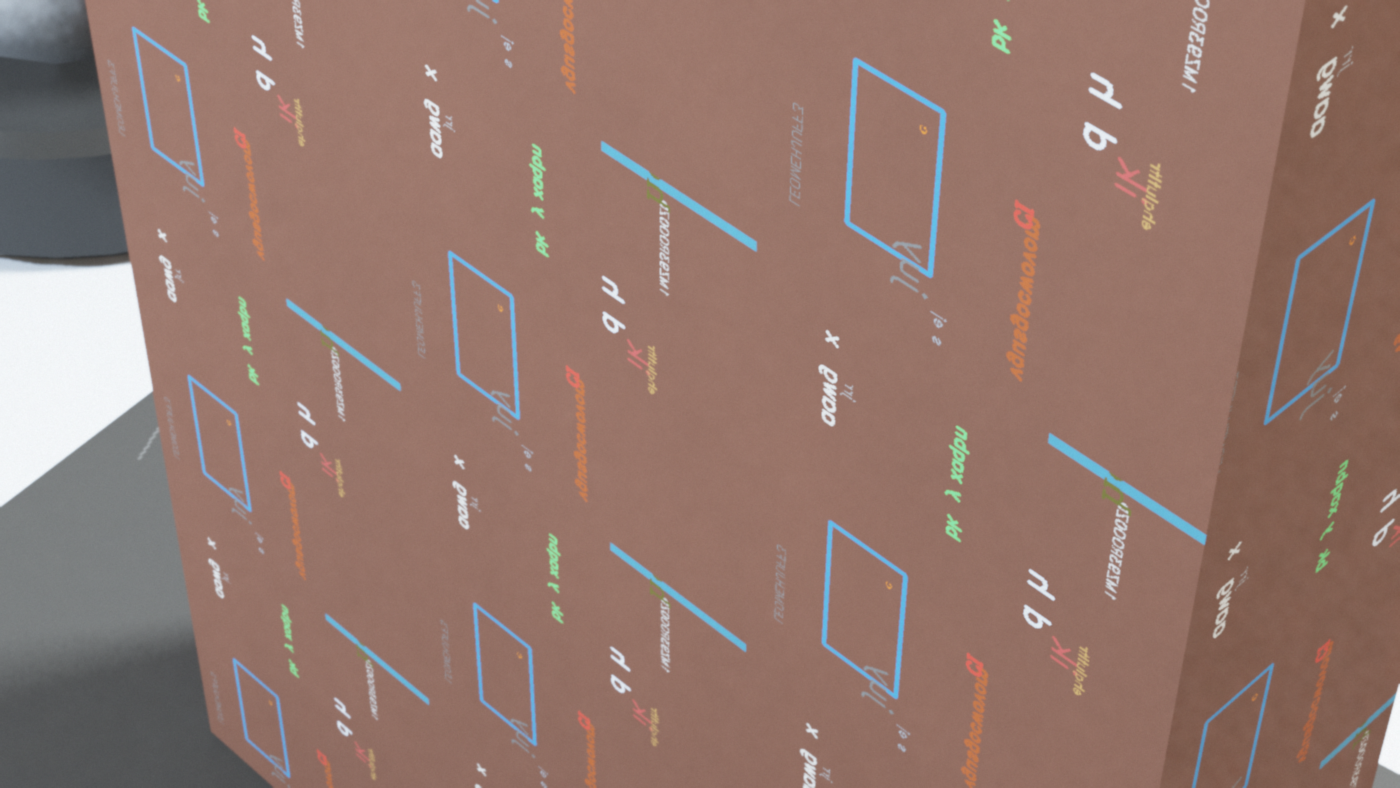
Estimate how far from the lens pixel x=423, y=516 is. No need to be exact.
About 42 centimeters.
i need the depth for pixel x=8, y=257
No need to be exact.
Somewhere near 63 centimeters.
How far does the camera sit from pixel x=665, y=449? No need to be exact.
Pixel x=665, y=449 sits about 36 centimeters away.
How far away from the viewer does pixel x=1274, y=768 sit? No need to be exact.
The depth is 34 centimeters.
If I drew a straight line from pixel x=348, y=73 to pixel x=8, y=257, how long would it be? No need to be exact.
Approximately 28 centimeters.
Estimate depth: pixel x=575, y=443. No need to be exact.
Roughly 38 centimeters from the viewpoint.
